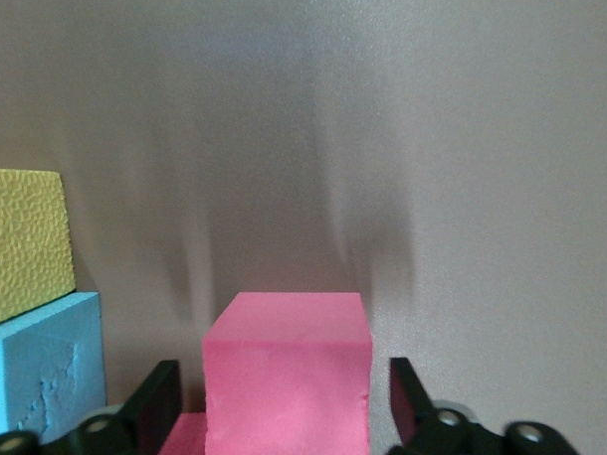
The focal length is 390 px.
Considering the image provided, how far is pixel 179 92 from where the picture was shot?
0.600 ft

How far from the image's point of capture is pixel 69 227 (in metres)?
0.192

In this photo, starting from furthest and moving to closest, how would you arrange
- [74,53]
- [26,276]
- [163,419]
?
[74,53] → [26,276] → [163,419]

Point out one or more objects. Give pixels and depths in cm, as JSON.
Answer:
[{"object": "hot-pink cube", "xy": [287, 368], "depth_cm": 13.1}]

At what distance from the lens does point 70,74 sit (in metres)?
0.184

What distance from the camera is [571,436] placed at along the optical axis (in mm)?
190

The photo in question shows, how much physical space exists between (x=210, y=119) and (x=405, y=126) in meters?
0.092

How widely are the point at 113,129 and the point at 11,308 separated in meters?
0.089

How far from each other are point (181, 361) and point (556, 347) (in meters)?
0.188

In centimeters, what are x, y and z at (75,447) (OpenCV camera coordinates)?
(-5.8, 5.6, 9.8)

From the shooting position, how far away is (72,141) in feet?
0.616

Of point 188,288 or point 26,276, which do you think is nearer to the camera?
point 26,276

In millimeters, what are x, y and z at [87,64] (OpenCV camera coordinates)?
(-103, -78, 184)

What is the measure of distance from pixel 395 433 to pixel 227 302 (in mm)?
109

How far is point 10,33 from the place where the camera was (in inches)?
7.24

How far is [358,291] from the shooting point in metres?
0.188

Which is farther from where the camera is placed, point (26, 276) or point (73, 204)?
point (73, 204)

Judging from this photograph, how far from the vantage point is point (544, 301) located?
18.4 centimetres
